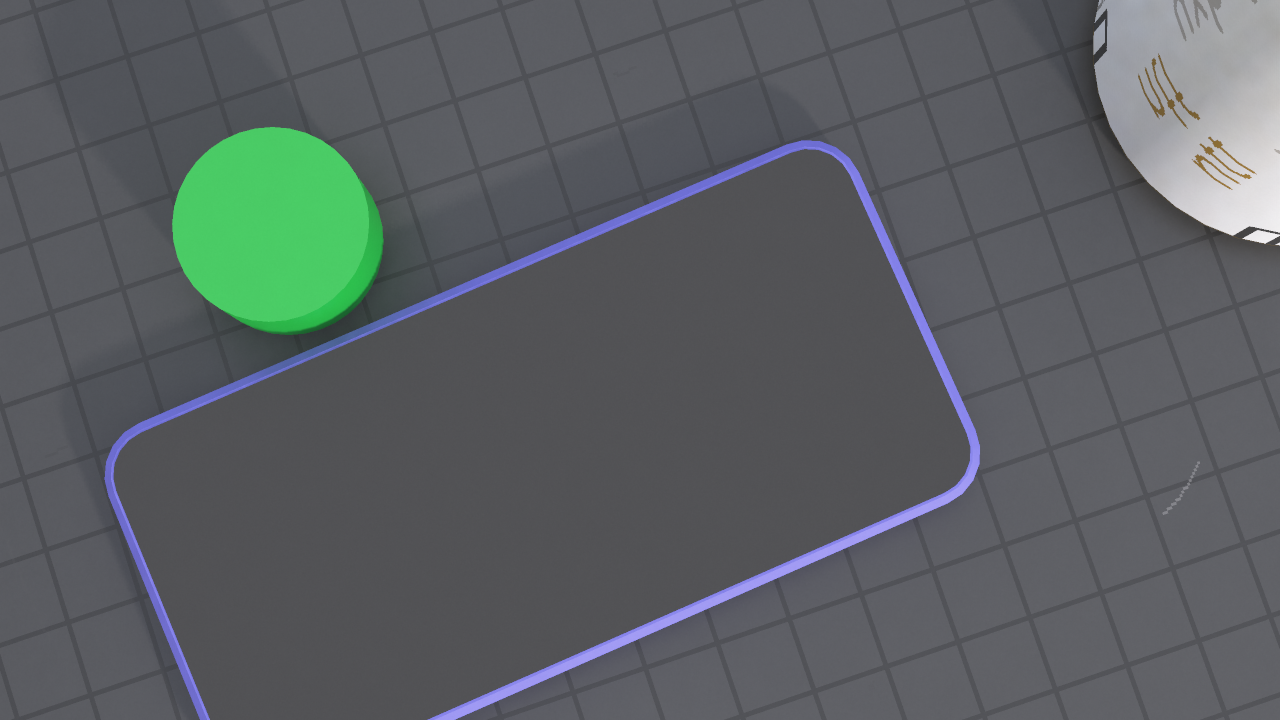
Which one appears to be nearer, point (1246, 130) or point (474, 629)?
point (1246, 130)

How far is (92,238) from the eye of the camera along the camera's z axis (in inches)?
15.66

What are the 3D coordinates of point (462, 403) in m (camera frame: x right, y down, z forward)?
(-0.032, 0.008, 0.386)

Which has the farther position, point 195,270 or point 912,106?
point 912,106

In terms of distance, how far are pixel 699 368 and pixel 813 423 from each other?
2.3cm

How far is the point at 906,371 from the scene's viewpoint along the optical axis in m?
0.387

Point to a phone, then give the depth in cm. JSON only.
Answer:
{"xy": [548, 456], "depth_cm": 38.5}

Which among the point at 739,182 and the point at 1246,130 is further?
the point at 739,182

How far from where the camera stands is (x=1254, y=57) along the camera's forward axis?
315mm

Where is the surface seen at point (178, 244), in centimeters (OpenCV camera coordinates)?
(-8.2, -2.1, 37.6)

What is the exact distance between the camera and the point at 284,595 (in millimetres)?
383

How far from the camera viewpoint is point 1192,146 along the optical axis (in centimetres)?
36.1

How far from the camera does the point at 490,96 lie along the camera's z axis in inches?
15.77

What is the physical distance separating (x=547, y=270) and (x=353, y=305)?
0.037 m

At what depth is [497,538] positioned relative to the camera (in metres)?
0.384

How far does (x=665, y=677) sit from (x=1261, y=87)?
0.495 ft

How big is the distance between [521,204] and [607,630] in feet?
0.267

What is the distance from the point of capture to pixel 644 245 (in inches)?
15.32
